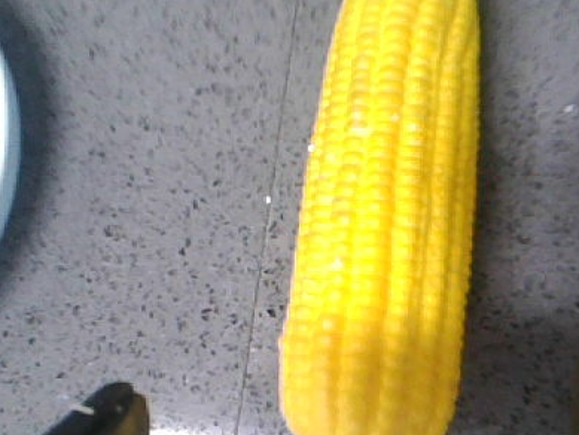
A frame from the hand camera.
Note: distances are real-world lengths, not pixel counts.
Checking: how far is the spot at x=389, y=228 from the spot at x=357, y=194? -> 0.5 inches
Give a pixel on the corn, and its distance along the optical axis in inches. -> x=384, y=186, 7.5 inches
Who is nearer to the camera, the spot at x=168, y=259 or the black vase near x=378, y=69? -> not in frame
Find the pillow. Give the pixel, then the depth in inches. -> not in this picture
